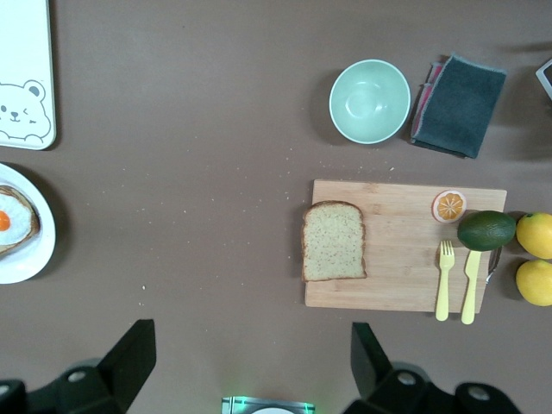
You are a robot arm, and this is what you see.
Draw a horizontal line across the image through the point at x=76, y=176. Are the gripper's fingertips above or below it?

Below.

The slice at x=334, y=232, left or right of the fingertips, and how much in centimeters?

10.9 centimetres right.

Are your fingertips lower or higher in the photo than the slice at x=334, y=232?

Lower.

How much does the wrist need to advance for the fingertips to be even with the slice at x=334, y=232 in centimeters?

Roughly 39.9 centimetres.

